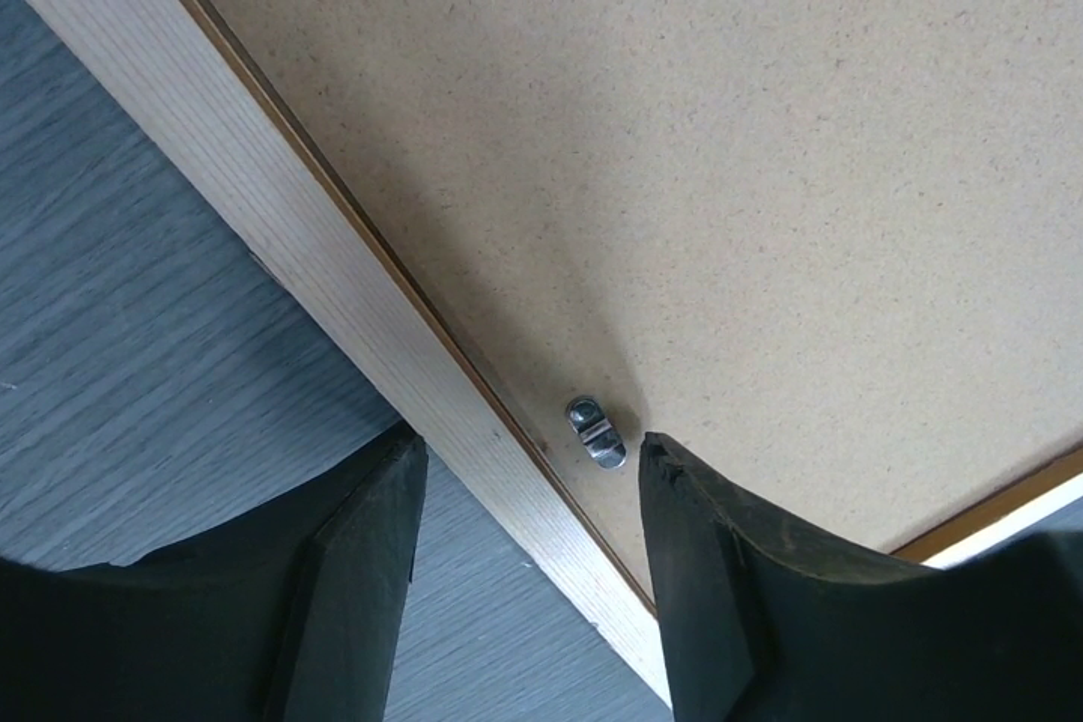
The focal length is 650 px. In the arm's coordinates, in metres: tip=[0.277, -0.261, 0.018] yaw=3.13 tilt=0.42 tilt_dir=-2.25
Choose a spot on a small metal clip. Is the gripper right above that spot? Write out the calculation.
Small metal clip: pixel (597, 435)
Spot straight below the gripper: (524, 442)
Gap right in the picture: about 0.015 m
Gap up in the picture: about 0.003 m
Picture right, in the arm's axes = (cos(yaw), sin(yaw)) = (cos(3.13), sin(3.13)) = (-1.000, 0.012)
Picture up, in the arm's axes = (-sin(yaw), cos(yaw)) = (-0.012, -1.000)
Move = gap right * picture right + gap up * picture up = 0.015 * (-1.000, 0.012) + 0.003 * (-0.012, -1.000) = (-0.015, -0.003) m
Target = tip + move = (0.277, -0.261) + (-0.015, -0.003) = (0.262, -0.264) m
Distance to move = sqrt((-0.015)^2 + (-0.003)^2) = 0.015 m
Lined up (within 0.02 m)? 0.015 < 0.02, so yes
